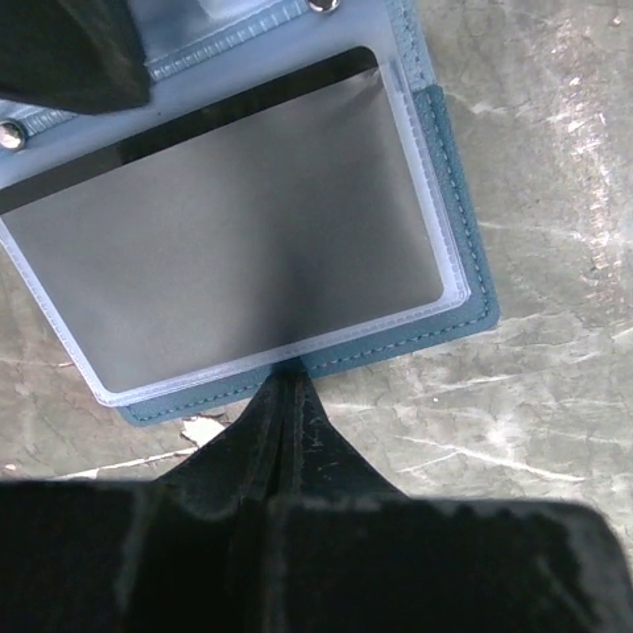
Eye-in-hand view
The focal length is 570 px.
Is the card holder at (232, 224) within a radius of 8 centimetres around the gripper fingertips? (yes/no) yes
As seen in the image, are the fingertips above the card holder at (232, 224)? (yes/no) no
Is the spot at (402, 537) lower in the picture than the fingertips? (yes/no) yes
